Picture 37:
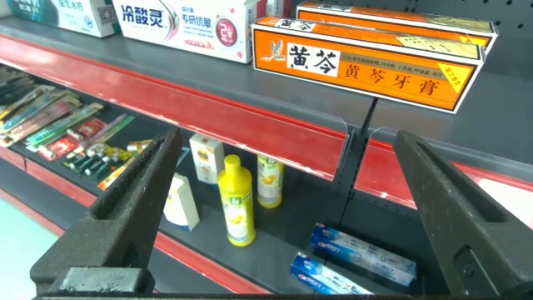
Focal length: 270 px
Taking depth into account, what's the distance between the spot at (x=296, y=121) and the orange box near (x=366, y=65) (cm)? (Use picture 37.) 7.9
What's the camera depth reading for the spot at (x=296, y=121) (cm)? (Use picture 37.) 22.8
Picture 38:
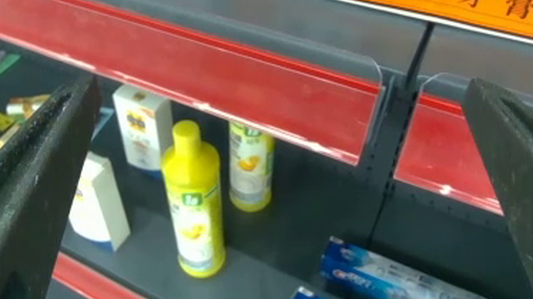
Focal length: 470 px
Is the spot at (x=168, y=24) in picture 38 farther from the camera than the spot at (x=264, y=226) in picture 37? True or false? false
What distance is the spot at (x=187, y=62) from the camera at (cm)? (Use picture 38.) 25.0
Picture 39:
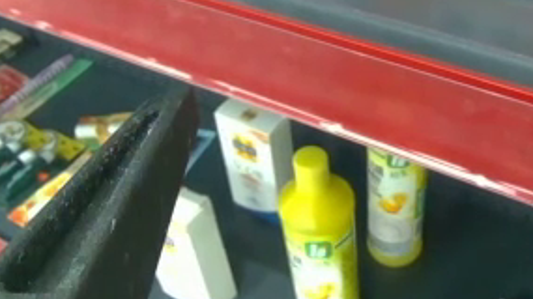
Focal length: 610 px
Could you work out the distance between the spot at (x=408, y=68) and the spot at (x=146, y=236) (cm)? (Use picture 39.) 14.9
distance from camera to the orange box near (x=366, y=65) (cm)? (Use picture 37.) 23.6
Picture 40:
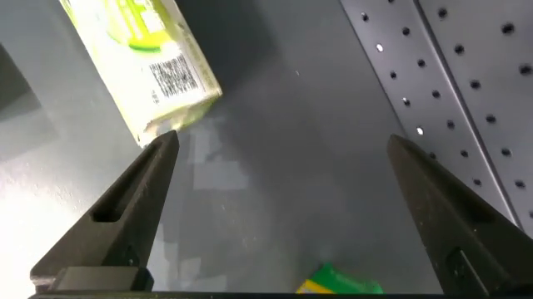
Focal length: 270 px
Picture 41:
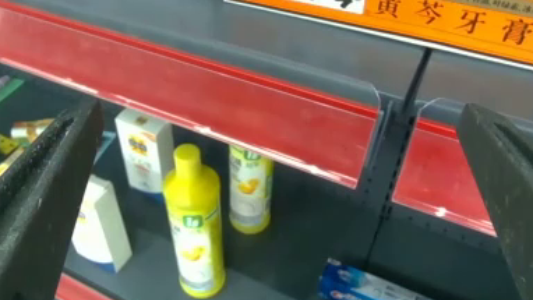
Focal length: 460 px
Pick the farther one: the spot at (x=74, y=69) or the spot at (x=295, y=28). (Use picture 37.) spot at (x=74, y=69)
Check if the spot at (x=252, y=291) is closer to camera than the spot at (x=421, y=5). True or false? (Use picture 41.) false
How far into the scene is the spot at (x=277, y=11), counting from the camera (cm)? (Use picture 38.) 25.2
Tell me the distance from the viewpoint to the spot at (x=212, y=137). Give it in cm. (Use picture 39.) 81.6
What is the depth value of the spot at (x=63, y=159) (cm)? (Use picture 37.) 76.3
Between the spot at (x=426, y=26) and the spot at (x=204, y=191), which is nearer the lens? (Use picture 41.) spot at (x=426, y=26)
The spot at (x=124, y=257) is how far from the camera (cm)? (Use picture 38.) 60.8
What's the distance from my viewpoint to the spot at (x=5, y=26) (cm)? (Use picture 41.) 29.6
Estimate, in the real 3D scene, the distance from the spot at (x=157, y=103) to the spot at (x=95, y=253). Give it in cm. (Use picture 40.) 5.8
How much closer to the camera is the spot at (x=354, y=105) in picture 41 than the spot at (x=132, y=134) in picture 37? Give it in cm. 62.2
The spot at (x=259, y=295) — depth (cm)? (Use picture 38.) 58.3
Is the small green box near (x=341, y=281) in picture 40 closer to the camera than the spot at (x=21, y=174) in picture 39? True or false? true
